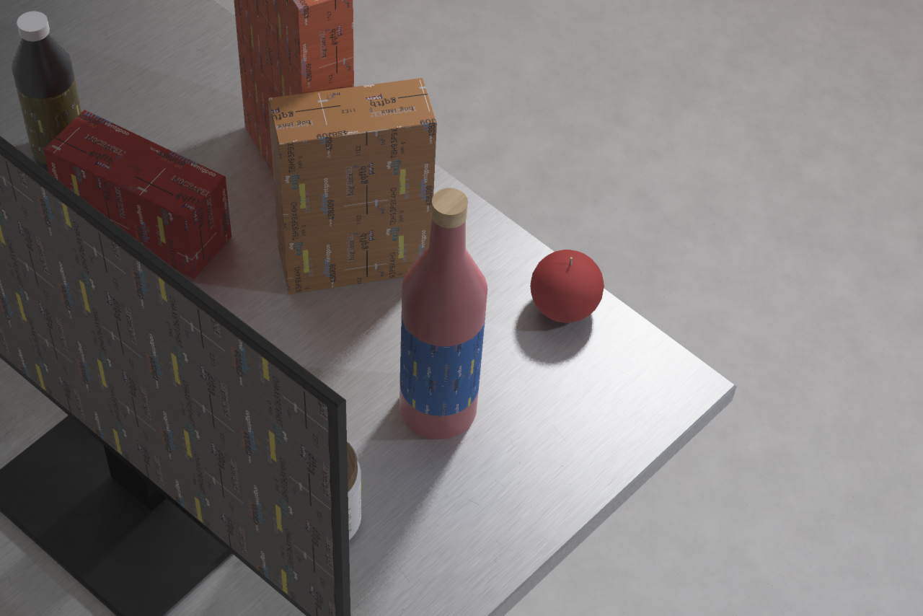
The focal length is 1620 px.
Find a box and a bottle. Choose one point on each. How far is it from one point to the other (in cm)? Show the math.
Box: pixel (352, 182), depth ≈ 154.8 cm
Bottle: pixel (442, 327), depth ≈ 141.7 cm
Difference across the image ≈ 16.2 cm
Depth difference = 154.8 - 141.7 = 13.1 cm
Straight-line distance = √(difference across the image² + depth difference²) = √(16.2² + 13.1²) = 20.8 cm
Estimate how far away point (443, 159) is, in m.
2.814
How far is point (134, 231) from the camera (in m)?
1.661
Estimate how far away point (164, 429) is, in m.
1.296
